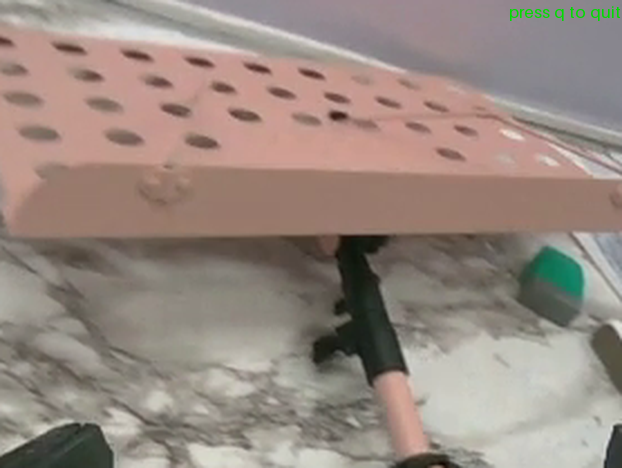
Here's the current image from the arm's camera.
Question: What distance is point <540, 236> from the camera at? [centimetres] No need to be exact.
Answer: 67 centimeters

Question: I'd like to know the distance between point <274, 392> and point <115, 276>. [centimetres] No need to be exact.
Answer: 11 centimeters

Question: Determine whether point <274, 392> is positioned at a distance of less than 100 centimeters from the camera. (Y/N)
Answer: Y

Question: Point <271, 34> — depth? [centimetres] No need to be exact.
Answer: 70 centimeters

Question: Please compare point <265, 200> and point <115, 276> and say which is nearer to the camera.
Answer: point <265, 200>

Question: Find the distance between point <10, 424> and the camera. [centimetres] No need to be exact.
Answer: 43 centimeters

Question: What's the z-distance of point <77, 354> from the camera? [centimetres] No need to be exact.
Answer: 46 centimeters

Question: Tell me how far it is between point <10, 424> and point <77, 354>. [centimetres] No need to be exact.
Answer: 5 centimeters

